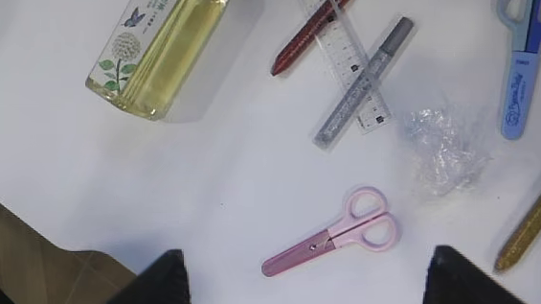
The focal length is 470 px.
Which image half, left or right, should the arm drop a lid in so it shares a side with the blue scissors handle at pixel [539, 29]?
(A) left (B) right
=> B
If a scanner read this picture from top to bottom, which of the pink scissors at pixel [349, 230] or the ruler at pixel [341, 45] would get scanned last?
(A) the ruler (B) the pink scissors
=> B
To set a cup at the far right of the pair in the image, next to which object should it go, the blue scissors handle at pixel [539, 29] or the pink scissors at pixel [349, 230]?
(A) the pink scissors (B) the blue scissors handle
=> B
